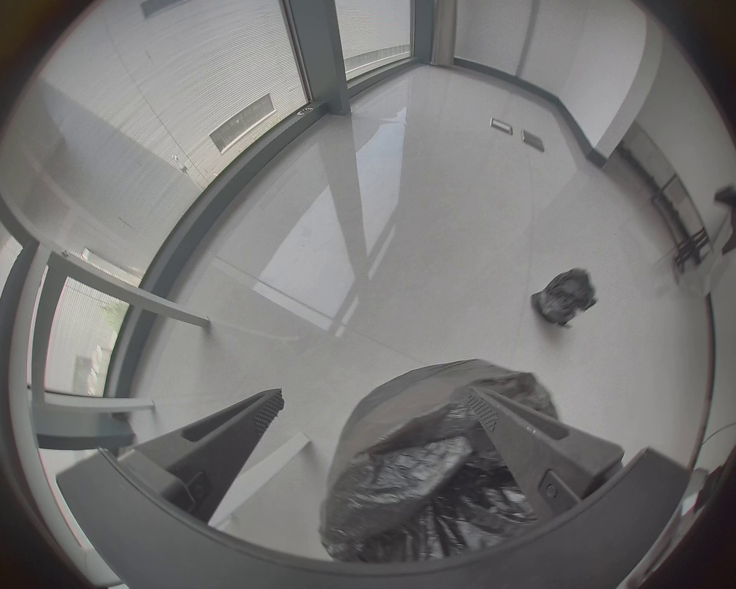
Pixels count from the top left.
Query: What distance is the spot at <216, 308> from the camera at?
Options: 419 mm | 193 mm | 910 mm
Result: 419 mm
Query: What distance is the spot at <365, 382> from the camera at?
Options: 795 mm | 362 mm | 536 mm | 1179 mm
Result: 362 mm
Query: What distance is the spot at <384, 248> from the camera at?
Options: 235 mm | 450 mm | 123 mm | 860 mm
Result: 450 mm
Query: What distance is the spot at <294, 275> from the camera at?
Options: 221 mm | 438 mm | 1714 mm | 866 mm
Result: 438 mm
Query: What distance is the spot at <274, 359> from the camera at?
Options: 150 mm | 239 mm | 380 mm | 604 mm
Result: 380 mm
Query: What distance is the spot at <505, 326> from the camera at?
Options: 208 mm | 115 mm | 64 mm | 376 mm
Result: 376 mm
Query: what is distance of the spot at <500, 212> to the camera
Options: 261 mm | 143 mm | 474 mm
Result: 474 mm
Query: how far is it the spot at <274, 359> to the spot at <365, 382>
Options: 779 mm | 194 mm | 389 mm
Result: 194 mm
